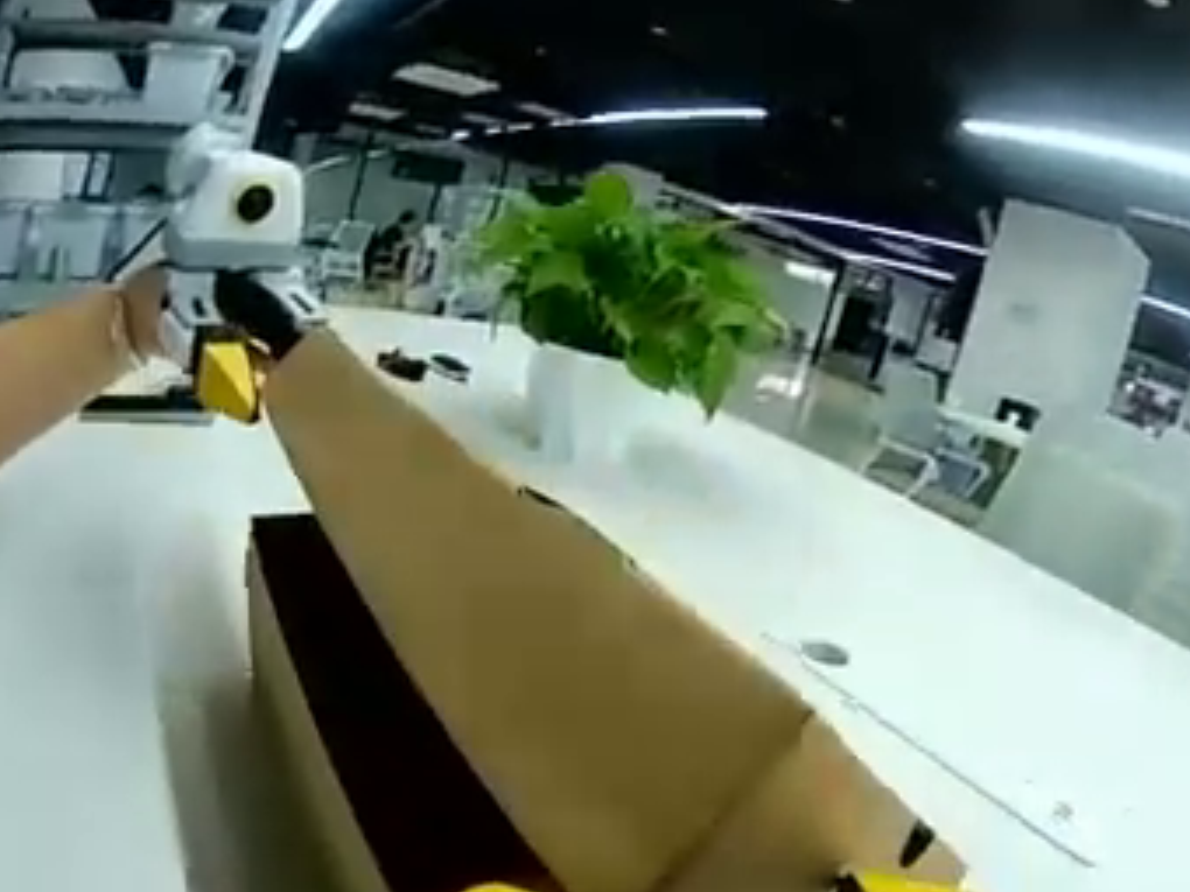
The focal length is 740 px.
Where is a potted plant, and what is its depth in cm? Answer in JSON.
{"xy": [628, 295], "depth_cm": 75.3}
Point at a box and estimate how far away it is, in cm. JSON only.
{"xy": [488, 704], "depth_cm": 11.6}
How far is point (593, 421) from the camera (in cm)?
82.8
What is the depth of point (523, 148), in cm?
510.6
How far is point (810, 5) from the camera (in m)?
2.829
